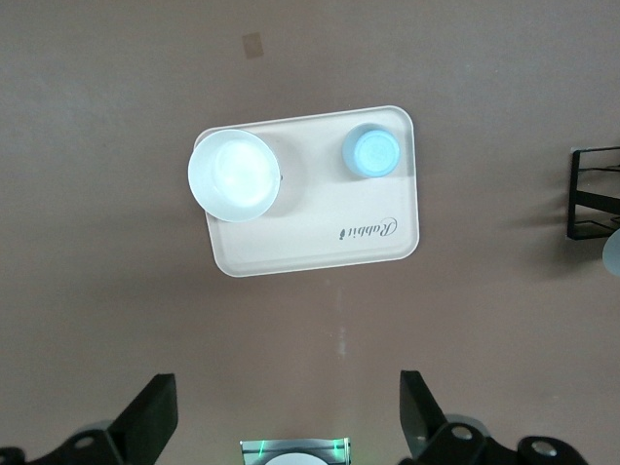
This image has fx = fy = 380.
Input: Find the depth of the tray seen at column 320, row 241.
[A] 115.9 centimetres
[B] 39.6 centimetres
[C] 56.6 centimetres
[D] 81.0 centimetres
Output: C
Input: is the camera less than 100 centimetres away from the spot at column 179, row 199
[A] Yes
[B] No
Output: A
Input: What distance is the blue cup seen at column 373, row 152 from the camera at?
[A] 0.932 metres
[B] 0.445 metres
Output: B
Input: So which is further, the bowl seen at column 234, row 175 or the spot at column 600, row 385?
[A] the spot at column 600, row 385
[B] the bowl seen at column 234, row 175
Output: A
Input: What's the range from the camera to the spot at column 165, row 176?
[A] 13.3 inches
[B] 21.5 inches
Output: B
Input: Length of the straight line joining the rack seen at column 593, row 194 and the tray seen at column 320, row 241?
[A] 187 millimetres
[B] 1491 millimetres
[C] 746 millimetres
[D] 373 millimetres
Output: D
